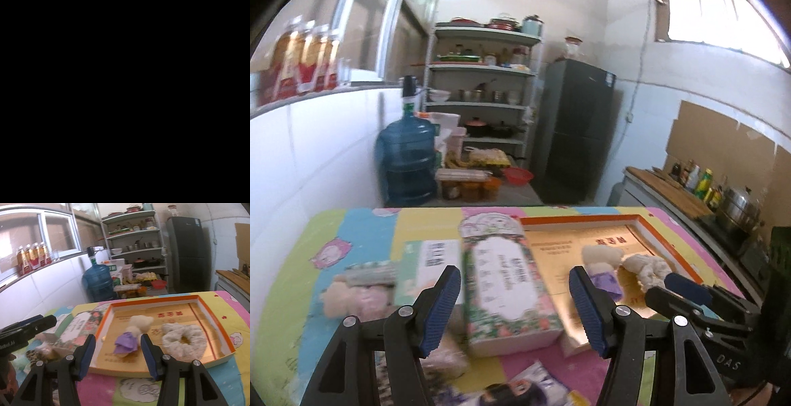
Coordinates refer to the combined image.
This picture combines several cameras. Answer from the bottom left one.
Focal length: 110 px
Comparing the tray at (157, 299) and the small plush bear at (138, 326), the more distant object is the tray.
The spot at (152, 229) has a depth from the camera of 148 cm.
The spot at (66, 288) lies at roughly 74 cm from the camera.
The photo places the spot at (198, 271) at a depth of 150 cm.
